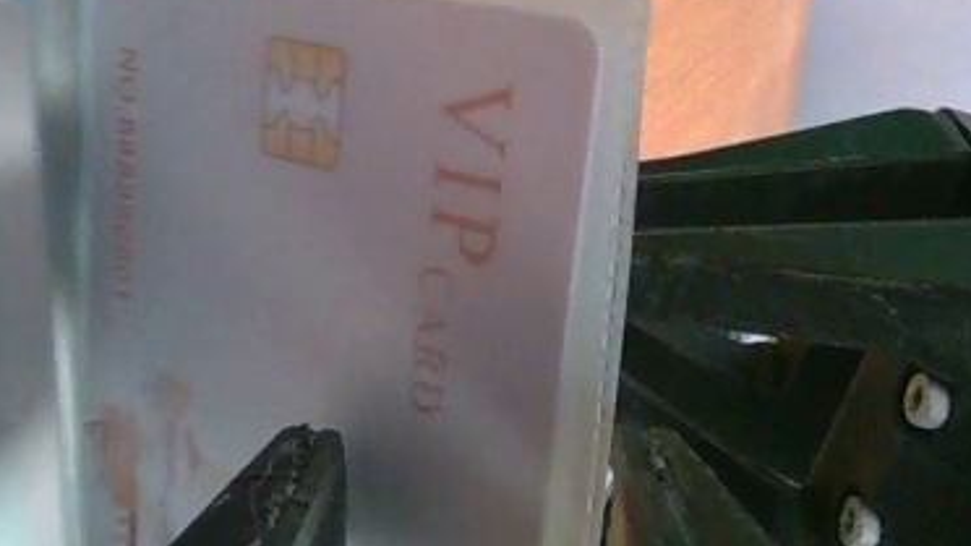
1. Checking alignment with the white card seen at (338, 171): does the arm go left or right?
Left, I think.
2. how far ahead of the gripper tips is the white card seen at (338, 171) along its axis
Estimated 7mm.
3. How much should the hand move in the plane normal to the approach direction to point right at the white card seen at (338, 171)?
Shift 12mm to the left and 30mm up.
